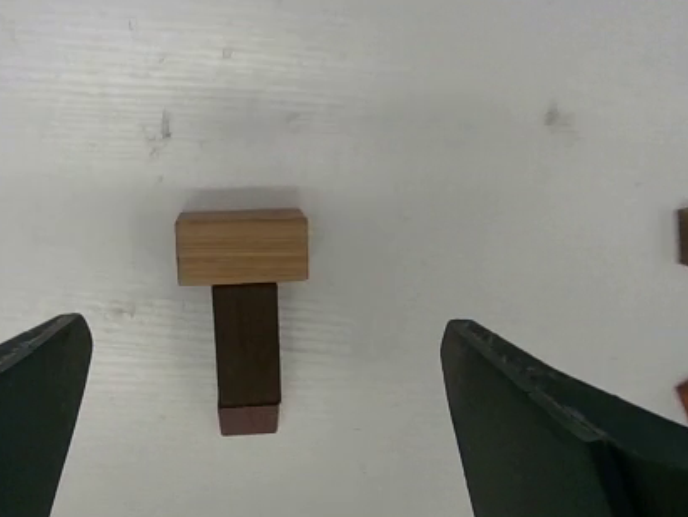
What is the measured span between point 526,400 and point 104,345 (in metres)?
0.26

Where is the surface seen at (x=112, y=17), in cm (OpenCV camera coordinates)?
(-10.5, -11.0, 28.9)

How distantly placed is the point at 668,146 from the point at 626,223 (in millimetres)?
44

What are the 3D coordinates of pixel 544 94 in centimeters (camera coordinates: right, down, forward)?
(9.8, -8.1, 33.0)

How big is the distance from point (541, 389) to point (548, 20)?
26.7 cm

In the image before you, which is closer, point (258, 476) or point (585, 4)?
point (585, 4)

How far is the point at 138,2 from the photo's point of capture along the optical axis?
29.0cm

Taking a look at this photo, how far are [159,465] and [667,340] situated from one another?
0.28 meters

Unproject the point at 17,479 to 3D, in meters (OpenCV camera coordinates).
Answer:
(-0.057, 0.039, 0.109)

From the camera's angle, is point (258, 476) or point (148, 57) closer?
point (148, 57)

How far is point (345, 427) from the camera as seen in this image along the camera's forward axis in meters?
0.35

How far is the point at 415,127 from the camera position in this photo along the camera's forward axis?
32.2 cm

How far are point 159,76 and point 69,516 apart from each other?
0.23 m

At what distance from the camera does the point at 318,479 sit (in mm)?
352

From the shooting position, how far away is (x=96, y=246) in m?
0.31

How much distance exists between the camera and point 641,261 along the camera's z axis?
1.171 ft

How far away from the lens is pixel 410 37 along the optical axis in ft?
1.03

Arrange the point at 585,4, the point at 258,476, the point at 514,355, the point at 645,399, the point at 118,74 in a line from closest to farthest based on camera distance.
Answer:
the point at 514,355, the point at 118,74, the point at 585,4, the point at 258,476, the point at 645,399

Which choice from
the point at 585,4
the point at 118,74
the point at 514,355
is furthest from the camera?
the point at 585,4

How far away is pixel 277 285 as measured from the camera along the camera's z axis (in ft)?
0.98

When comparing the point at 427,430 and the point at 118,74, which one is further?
the point at 427,430

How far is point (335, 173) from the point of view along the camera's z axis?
320mm

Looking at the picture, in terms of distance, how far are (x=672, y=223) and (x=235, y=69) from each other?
23.8 cm
